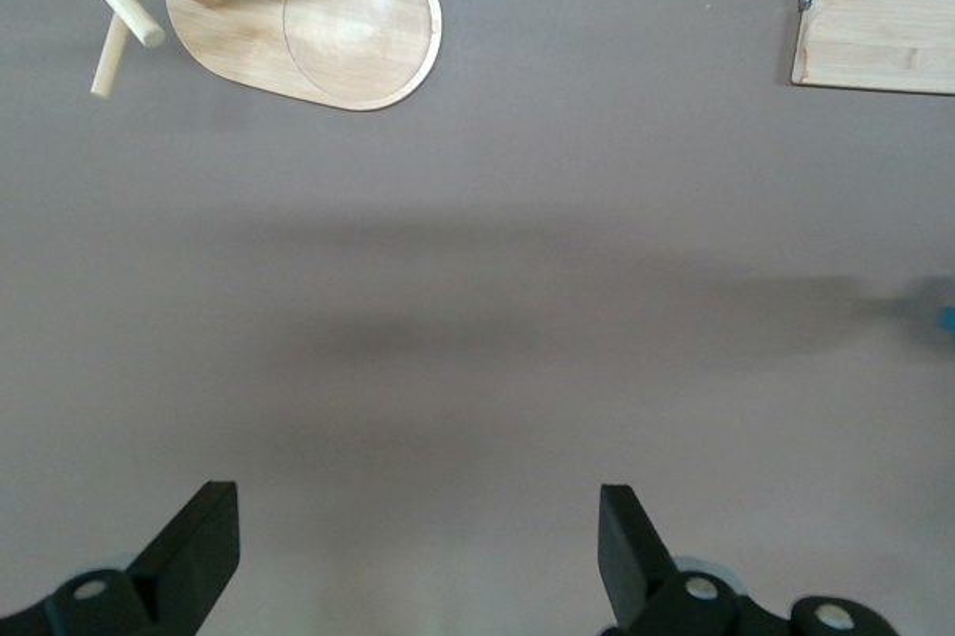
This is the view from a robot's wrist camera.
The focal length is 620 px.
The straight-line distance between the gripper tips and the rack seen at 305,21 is 432 mm.
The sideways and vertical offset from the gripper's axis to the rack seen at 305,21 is 115 mm to the left and 228 mm up.
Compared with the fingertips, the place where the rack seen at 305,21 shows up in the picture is higher.
